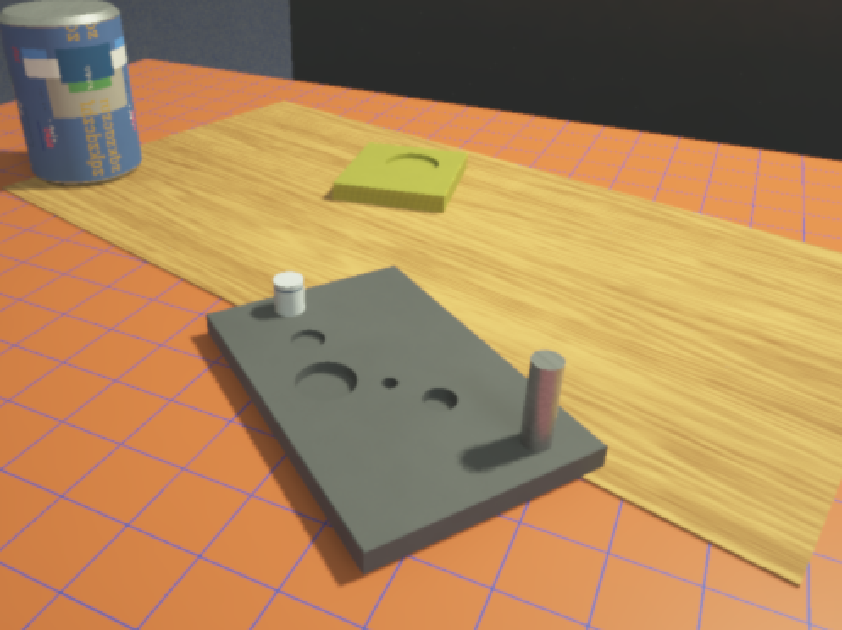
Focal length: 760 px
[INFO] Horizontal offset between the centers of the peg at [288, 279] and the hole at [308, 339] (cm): 2.8
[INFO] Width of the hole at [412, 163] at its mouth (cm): 3.7
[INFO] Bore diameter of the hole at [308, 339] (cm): 1.6
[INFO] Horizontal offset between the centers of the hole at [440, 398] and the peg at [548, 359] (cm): 4.2
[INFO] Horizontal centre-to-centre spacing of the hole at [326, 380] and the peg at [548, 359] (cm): 8.9
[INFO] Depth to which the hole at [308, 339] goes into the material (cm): 0.3
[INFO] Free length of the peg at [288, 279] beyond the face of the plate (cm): 1.6
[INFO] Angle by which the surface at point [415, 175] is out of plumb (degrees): 84
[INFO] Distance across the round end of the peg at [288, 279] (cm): 1.4
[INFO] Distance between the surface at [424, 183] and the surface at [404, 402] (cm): 22.4
